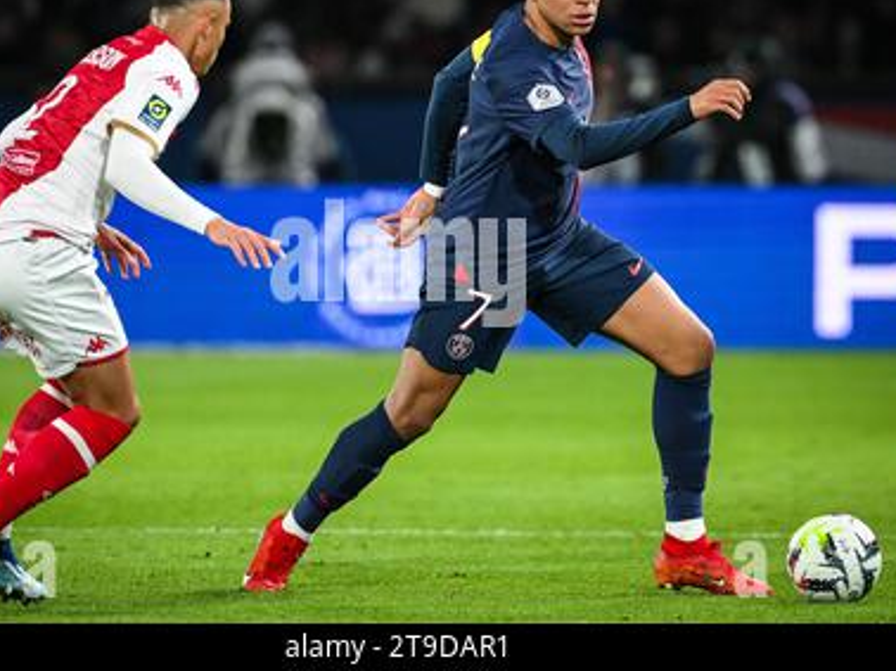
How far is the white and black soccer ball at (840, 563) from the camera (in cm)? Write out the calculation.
Opposite edges: (785, 557), (883, 557)
Actual size ≈ 33.1 cm
Apparent size = 883 − 785 = 98 px
Focal length ≈ 4410 px
Distance = focal length × actual size / apparent size = 4410 × 33.1 / 98 = 1489.5 cm
